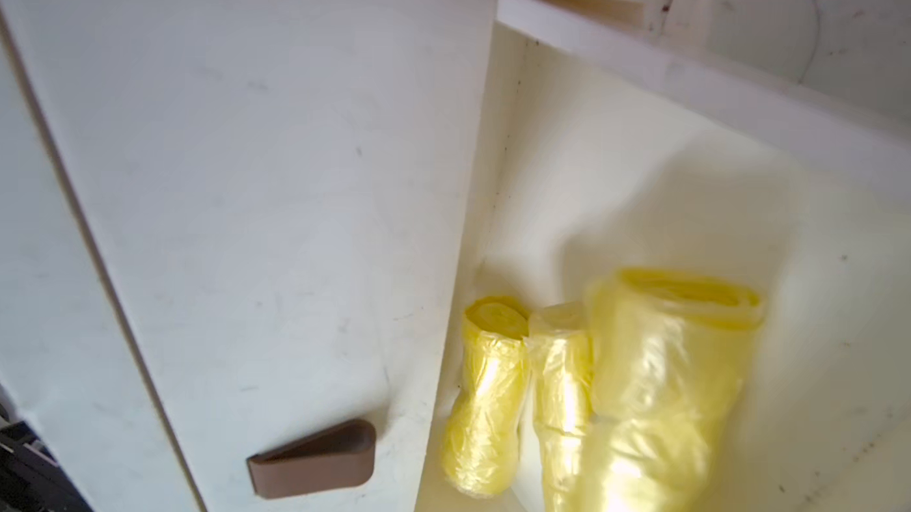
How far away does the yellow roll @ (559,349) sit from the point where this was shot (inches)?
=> 5.8
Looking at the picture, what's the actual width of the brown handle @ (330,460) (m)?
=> 0.018
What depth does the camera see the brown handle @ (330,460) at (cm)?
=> 13.8
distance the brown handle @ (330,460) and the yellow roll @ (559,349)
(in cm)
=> 8.1
